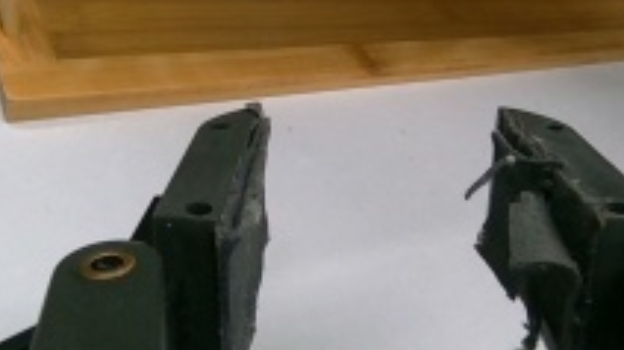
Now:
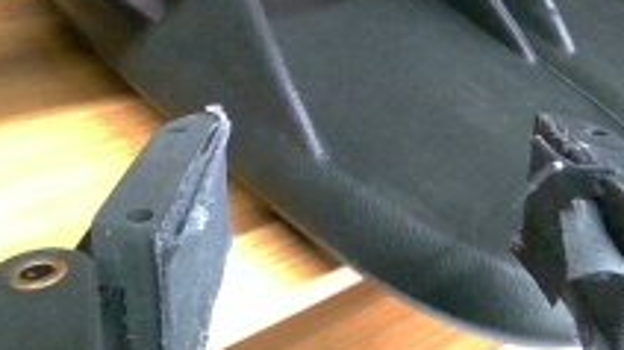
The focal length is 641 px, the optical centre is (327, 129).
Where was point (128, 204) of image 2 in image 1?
on the gripper
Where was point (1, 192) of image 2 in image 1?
out of view
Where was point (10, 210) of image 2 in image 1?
out of view
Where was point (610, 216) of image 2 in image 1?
on the gripper
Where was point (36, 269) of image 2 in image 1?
on the gripper
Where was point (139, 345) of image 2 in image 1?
on the gripper
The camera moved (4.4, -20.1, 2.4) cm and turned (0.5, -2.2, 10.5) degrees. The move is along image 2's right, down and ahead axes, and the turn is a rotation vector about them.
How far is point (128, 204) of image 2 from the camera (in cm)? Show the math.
In image 1: it moves with the camera, so can't triangulate
Depth by eye ≈ 7.6 cm
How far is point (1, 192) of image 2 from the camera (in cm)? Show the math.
In image 1: out of view, so can't triangulate
Depth by eye ≈ 15.9 cm
